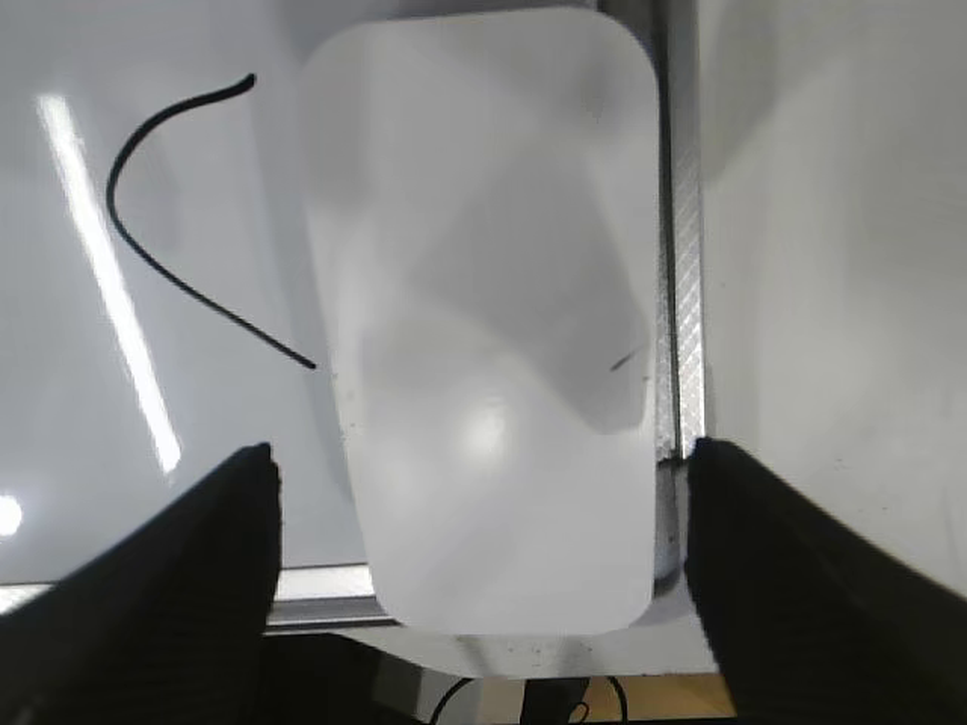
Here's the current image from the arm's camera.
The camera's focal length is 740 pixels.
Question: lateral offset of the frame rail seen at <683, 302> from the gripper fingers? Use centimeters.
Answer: right 4.5 cm

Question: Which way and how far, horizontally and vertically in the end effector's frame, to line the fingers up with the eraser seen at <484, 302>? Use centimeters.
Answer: right 0.1 cm, up 2.5 cm

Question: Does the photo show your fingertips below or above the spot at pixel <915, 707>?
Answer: above

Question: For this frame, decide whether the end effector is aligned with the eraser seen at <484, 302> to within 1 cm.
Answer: no

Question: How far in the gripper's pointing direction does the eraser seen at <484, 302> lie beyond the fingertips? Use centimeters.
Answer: 2.0 cm

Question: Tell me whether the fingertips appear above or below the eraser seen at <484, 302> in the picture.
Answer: below

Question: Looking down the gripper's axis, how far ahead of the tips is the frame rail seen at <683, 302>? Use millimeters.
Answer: 48 mm

